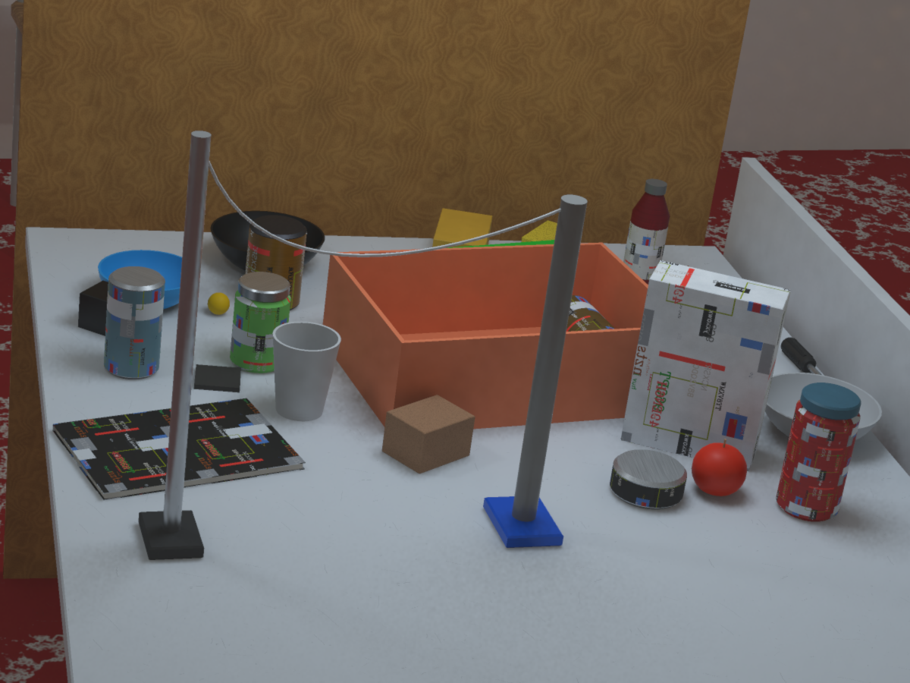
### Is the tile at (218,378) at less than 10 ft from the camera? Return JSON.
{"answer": true}

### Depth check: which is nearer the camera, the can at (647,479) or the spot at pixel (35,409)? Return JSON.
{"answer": "can at (647,479)"}

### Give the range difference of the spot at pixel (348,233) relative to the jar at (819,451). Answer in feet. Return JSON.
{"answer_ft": 2.4}

